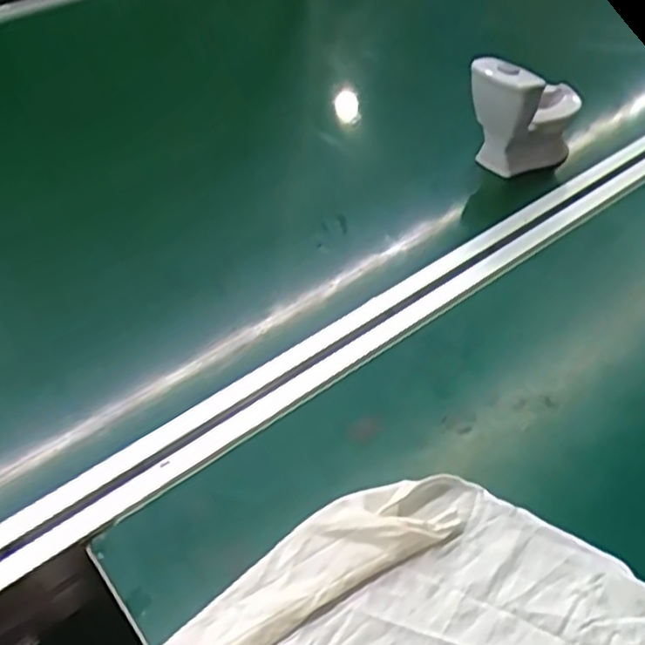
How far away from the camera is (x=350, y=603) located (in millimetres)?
352

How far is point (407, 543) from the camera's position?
14.40 inches

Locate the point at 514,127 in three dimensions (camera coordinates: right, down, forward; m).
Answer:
(0.166, -0.168, 0.597)

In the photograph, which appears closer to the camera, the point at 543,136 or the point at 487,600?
the point at 487,600

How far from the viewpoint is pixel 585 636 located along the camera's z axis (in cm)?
33.5

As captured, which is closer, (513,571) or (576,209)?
(513,571)

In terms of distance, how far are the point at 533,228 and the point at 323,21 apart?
1.050 meters

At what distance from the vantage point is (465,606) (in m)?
0.350

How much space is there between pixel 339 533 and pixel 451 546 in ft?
0.205

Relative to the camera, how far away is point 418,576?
363 mm

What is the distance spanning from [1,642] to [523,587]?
11.28 inches

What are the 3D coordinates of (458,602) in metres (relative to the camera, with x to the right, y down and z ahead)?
(0.069, 0.142, 0.351)

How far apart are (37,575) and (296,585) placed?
13.9 cm

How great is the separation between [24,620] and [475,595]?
0.804ft

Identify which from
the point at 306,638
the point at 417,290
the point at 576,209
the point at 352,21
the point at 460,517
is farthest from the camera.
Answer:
the point at 352,21

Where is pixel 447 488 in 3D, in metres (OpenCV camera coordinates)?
(0.072, 0.095, 0.396)

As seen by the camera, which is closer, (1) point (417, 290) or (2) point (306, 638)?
(2) point (306, 638)

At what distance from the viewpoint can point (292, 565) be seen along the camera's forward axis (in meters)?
0.356

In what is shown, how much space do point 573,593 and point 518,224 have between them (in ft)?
1.041

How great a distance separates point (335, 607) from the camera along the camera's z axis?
35.1cm

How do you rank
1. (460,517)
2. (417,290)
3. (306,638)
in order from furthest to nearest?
(417,290) → (460,517) → (306,638)

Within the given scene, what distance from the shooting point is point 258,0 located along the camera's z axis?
1.124m

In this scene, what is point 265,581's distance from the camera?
351 millimetres
